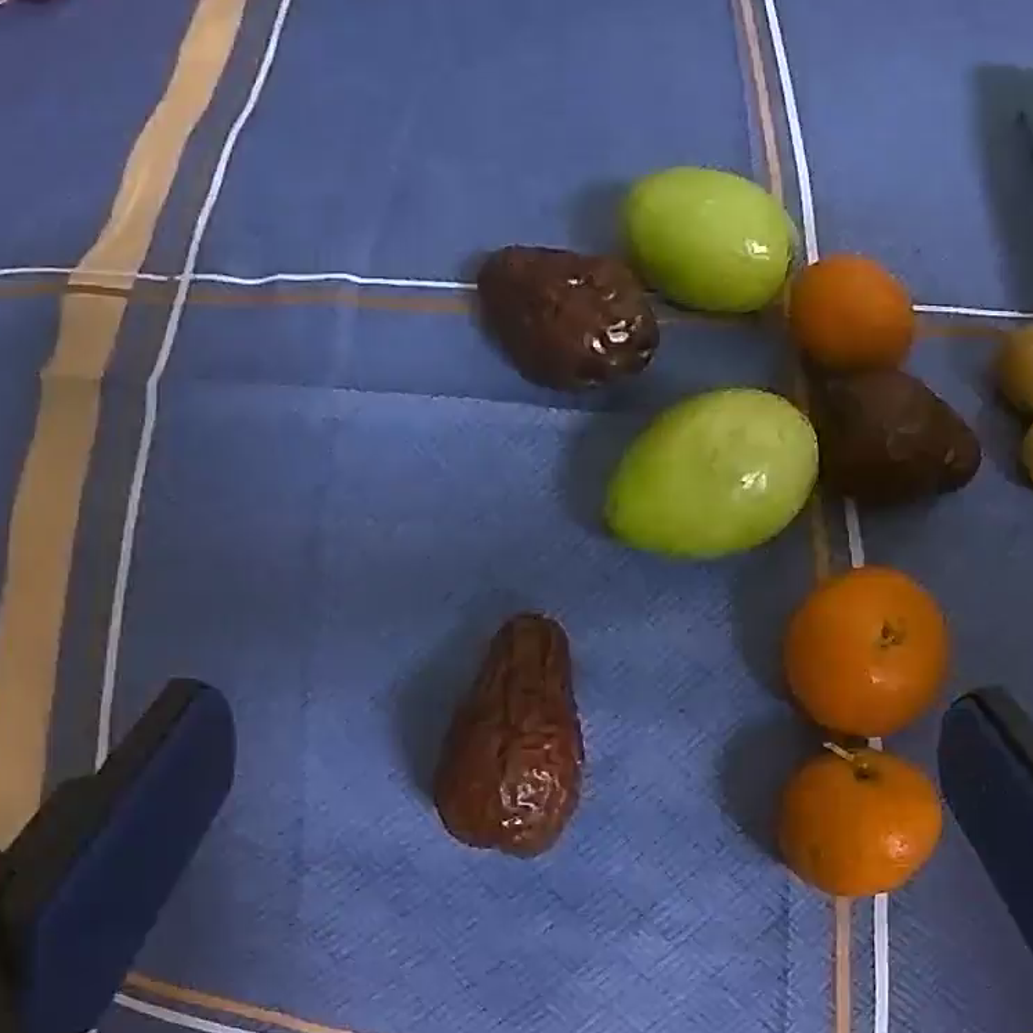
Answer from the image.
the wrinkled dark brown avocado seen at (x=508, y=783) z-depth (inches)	6.4
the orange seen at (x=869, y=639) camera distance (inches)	6.8
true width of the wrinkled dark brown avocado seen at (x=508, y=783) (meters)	0.028
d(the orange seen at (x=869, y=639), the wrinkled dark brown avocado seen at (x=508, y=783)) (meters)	0.082
